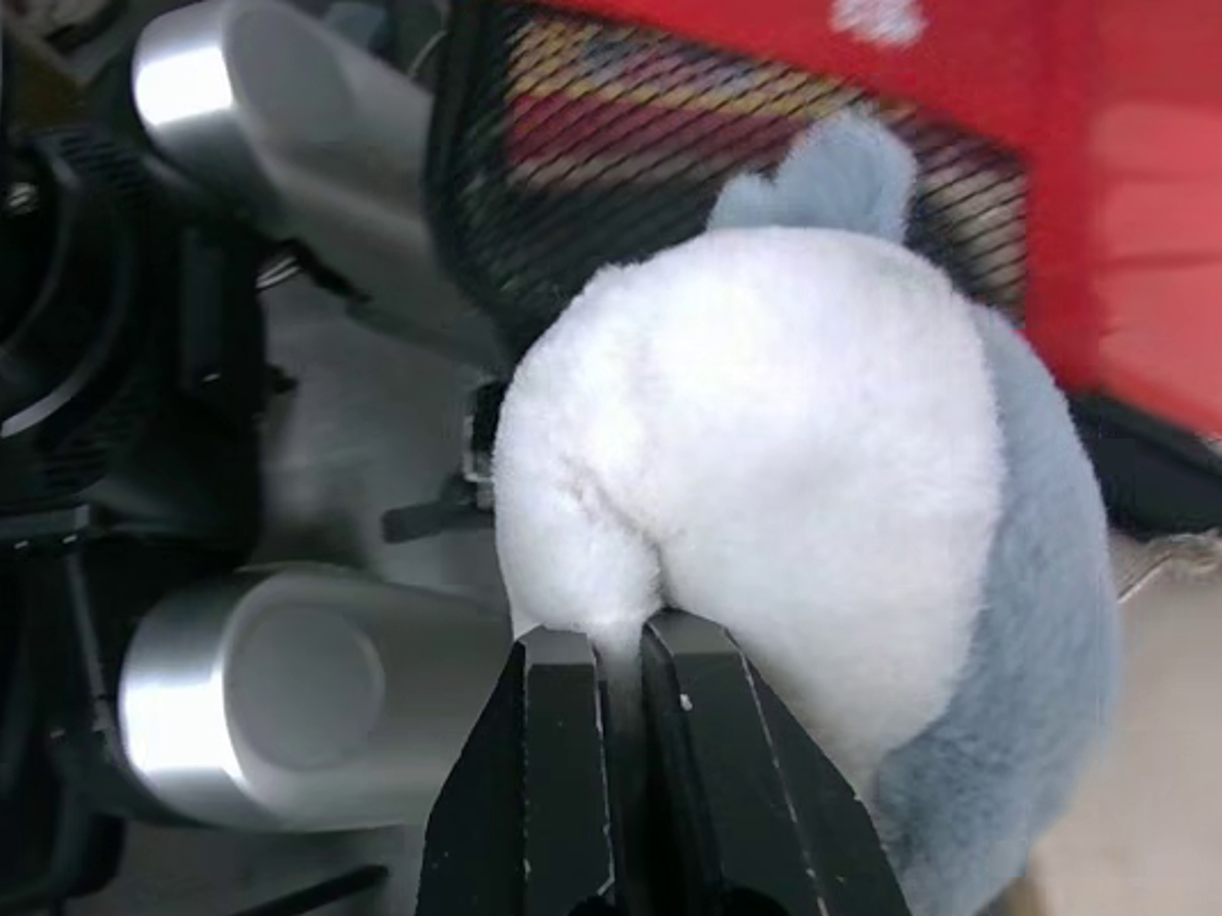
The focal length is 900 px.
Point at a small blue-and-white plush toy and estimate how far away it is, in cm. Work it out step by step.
Location: (770, 435)
Endpoints: (584, 291), (1115, 687)
Size in the image = √((1115 - 584)² + (687 - 291)²) = 662 px
Physical size ≈ 7.2 cm
Depth = focal length × physical size / size in the image = 900 × 7.2 / 662 = 9.8 cm
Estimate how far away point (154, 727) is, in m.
0.266
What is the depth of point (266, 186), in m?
0.339
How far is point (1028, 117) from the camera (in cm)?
18.3
